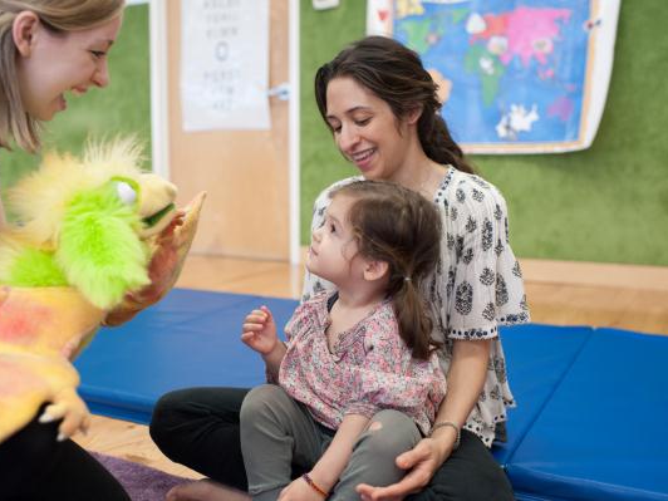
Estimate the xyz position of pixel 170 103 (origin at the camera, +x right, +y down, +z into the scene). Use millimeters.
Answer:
(-948, -850, 4152)

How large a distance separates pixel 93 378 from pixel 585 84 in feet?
7.55

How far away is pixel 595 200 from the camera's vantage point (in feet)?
10.2

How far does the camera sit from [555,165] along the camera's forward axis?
3159mm

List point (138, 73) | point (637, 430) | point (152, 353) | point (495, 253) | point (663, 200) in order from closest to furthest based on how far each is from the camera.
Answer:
point (495, 253) → point (637, 430) → point (152, 353) → point (663, 200) → point (138, 73)

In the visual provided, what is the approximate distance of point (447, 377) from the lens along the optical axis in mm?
1106

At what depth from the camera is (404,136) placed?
1.18 metres

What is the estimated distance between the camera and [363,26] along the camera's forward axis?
3.44 metres

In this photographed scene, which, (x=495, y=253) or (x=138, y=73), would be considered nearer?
(x=495, y=253)

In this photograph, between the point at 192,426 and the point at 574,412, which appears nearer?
the point at 192,426

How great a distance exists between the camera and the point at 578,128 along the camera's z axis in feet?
9.90

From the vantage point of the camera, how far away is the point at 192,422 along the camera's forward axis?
1.21m

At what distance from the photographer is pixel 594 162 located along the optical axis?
10.1 feet

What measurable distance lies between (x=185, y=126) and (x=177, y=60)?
367 millimetres

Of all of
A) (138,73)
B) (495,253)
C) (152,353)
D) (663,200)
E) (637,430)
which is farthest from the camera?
(138,73)

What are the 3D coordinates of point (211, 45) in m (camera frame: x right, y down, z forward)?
(-0.67, -1.12, 3.92)

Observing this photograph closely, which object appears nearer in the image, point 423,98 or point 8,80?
point 8,80

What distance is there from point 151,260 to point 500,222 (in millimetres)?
541

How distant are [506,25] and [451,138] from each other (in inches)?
81.0

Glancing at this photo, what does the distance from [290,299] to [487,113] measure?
1292mm

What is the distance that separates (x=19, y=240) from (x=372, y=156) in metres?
0.55

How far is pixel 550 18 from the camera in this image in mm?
3008

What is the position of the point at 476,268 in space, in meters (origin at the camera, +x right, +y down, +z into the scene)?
(0.22, 0.03, 1.11)
